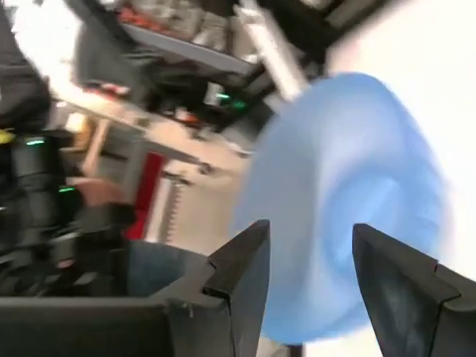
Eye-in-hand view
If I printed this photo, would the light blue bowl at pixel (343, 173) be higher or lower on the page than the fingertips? higher
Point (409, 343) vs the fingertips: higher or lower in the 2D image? lower
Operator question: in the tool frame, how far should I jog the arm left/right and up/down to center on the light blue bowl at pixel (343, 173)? 4.4 centimetres to the right; 3.8 centimetres down
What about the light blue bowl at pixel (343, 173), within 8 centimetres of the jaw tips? no
